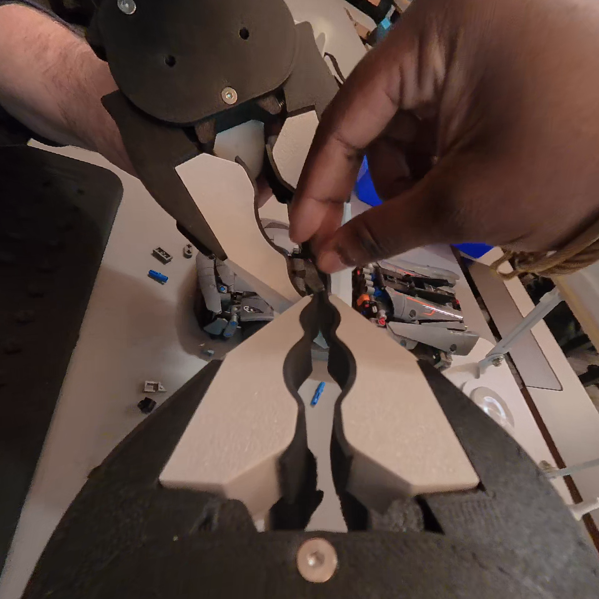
front-most of the spot at pixel (568, 261), the small peg at (317, 393):
the spot at pixel (568, 261)
spatial distance the desk at (128, 317) to the small peg at (317, 393):
16.6cm
the desk at (128, 317) depth (from camera):
27.2cm
farther item, the spot at pixel (218, 251) vs the spot at pixel (165, 231):
the spot at pixel (165, 231)
the spot at pixel (495, 499) observed depth:
5.6cm
the spot at pixel (424, 396) depth (from camera):
7.9cm
spatial distance the spot at pixel (466, 65) to the spot at pixel (218, 251):
10.6cm
